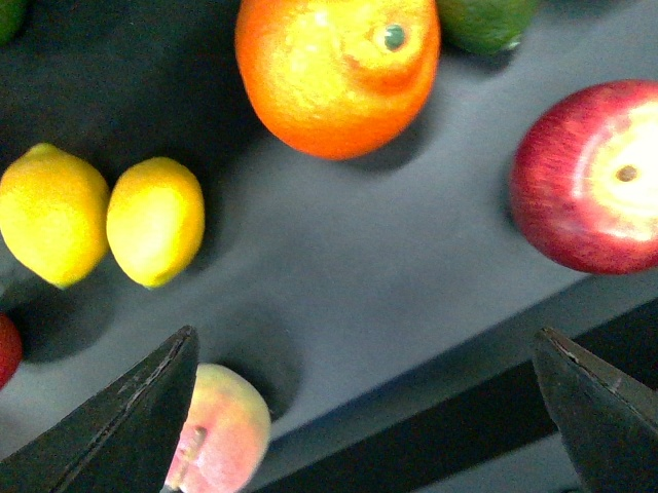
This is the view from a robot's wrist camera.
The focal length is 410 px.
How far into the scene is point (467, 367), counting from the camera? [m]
0.253
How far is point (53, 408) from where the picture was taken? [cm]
34.5
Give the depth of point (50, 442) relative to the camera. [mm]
63
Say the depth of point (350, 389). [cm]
27.5
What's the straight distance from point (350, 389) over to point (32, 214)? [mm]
228
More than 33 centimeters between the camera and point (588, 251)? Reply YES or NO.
NO
